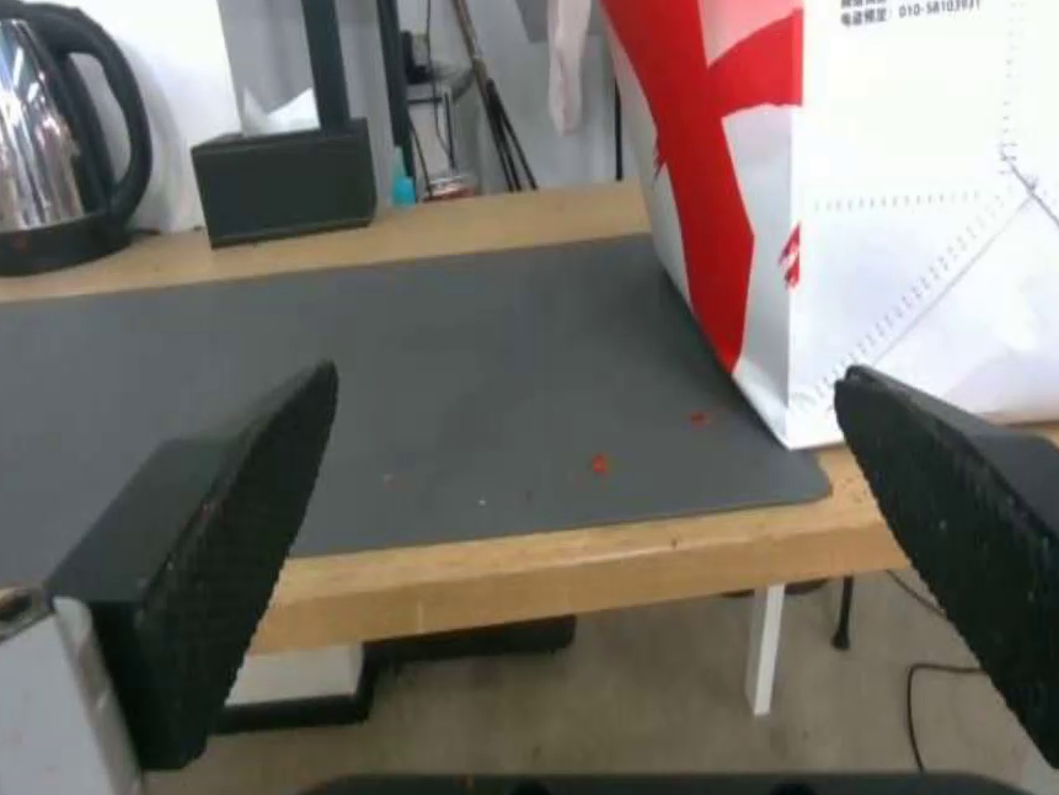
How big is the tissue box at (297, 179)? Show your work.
Physical size ≈ 21.0 cm
Endpoints: (200, 194), (373, 169)
Size in the image = √((373 - 200)² + (194 - 169)²) = 175 px
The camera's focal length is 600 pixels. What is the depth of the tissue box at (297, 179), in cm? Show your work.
Depth = focal length × physical size / size in the image = 600 × 21.0 / 175 = 72.0 cm
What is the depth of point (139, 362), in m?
0.454
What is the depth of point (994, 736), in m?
1.102
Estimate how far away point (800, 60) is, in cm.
26.2
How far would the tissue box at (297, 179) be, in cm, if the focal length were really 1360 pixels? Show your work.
Depth = focal length × physical size / size in the image = 1360 × 21.0 / 175 = 163.2 cm
